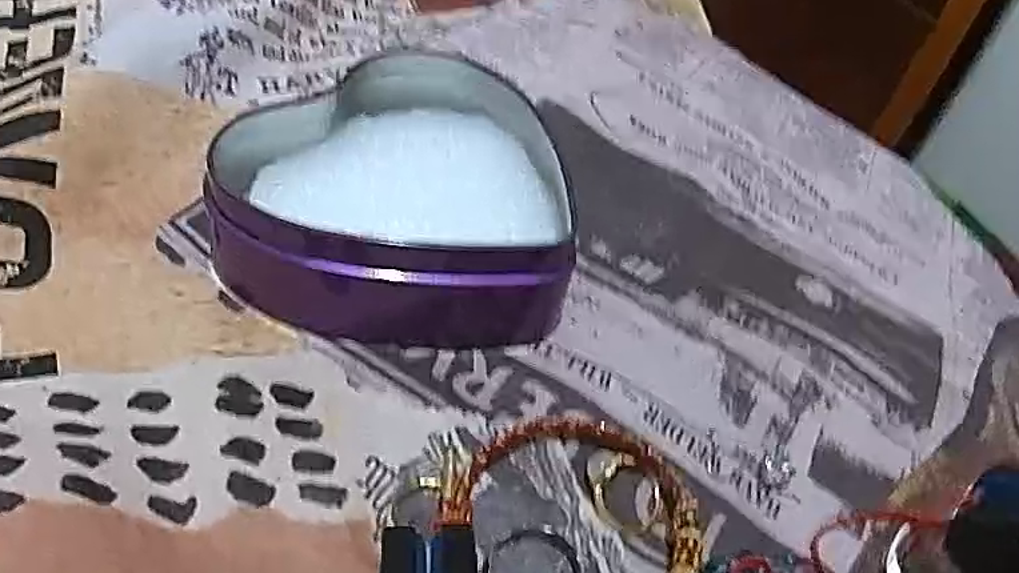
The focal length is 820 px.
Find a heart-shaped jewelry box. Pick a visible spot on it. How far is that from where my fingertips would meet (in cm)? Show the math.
Where the fingertips would meet: at (430, 558), depth ≈ 13.1 cm
Heart-shaped jewelry box: at (330, 283), depth ≈ 20.1 cm
Ahead = object depth − fingertip depth = 20.1 − 13.1 = 7.0 cm
Right of the fingertips ≈ -2.5 cm
Down from the fingertips ≈ -5.0 cm
Straight-line distance = √(ahead² + right² + down²) = √(7.0² + (-2.5)² + (-5.0)²) = 9.0 cm
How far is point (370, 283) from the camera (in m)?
0.199
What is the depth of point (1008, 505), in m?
0.140
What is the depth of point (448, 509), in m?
0.182
